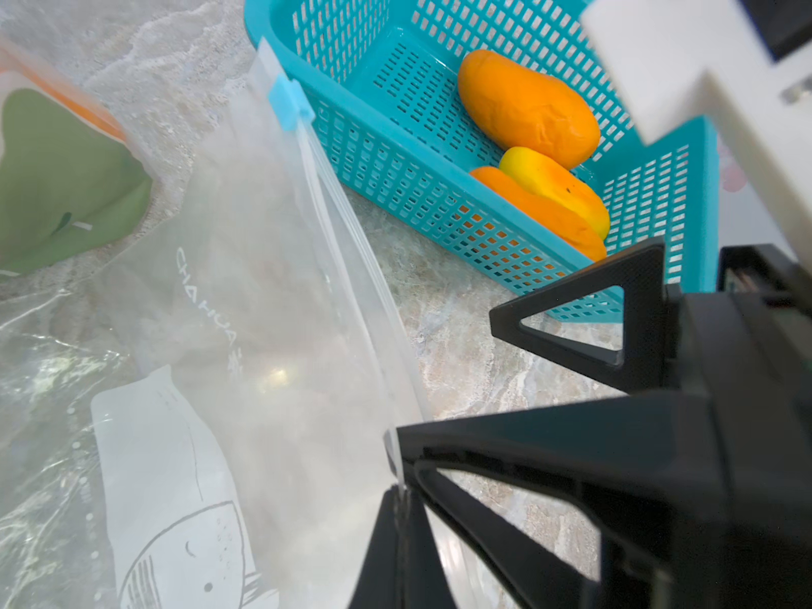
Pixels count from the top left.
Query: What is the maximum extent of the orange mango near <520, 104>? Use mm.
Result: 151 millimetres.
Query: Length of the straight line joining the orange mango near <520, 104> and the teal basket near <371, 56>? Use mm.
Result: 151 millimetres.
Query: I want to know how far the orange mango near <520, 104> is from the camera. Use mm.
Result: 323 millimetres.
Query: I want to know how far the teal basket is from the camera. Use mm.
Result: 331 millimetres.
